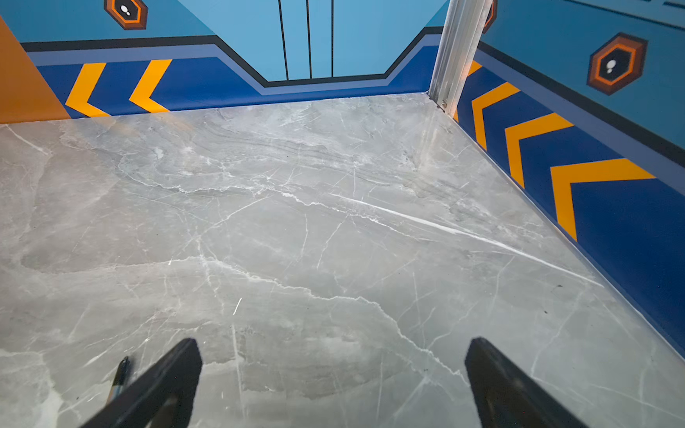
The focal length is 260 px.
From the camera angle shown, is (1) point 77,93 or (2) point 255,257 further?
(1) point 77,93

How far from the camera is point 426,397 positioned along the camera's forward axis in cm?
15.9

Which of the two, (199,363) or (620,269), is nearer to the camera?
(199,363)

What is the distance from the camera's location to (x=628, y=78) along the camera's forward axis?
228mm

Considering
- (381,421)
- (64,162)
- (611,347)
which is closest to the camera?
(381,421)

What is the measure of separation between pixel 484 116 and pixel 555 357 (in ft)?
1.07

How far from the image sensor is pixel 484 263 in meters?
0.22

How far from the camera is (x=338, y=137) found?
33.2cm

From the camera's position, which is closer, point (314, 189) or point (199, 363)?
point (199, 363)

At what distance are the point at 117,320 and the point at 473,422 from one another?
0.23 m

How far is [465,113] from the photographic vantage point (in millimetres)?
439

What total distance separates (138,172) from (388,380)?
305mm

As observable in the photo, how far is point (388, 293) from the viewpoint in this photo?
0.658 feet

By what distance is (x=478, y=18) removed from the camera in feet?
1.22

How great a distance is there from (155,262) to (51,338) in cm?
6.8

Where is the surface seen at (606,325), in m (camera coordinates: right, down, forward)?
(0.185, 0.072, 0.190)

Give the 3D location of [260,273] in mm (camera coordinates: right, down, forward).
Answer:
(-65, 43, 208)

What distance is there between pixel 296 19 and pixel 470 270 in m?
0.37

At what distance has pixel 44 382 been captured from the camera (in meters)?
0.16

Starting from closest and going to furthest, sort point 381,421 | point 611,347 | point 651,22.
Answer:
point 381,421 < point 611,347 < point 651,22

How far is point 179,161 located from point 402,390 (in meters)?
0.30

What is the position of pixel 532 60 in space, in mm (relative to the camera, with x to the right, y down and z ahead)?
(227, -172, 309)

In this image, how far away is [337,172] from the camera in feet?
0.94
